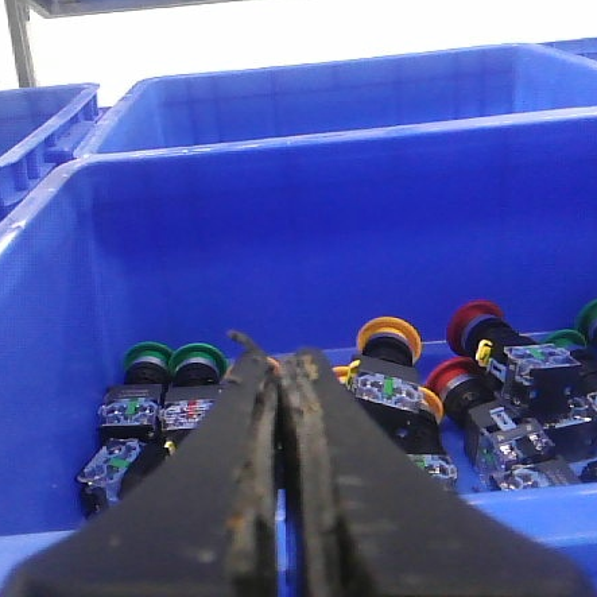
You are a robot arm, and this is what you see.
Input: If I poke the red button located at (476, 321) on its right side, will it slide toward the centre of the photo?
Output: yes
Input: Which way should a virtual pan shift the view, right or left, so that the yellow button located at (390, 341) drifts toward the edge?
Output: left
